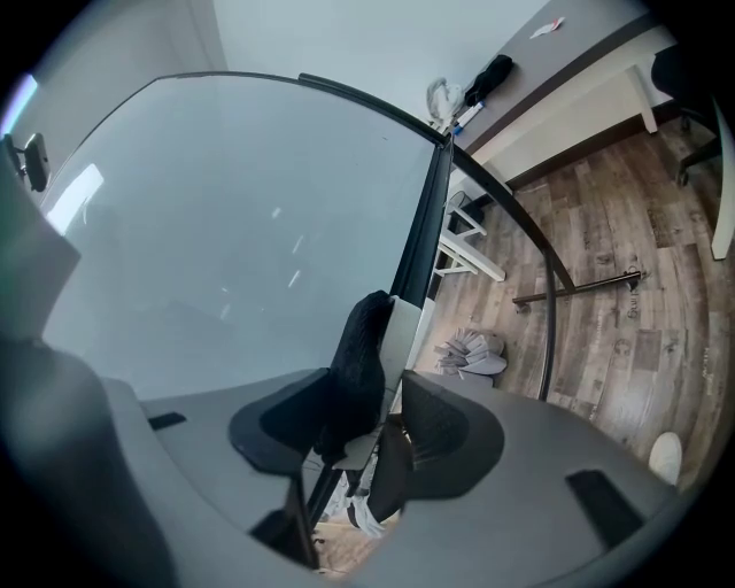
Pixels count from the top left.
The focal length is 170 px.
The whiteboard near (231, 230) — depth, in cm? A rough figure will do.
14 centimetres from the camera.
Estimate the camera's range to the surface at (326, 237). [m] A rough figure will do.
I'd say 0.16 metres.
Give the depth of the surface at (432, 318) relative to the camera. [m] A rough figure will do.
The camera is 1.38 metres from the surface at (432, 318).
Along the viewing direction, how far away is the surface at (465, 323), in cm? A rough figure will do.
104 centimetres.
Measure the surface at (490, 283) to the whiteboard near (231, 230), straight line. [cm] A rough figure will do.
That's roughly 124 centimetres.
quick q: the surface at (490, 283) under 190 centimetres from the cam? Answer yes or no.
yes
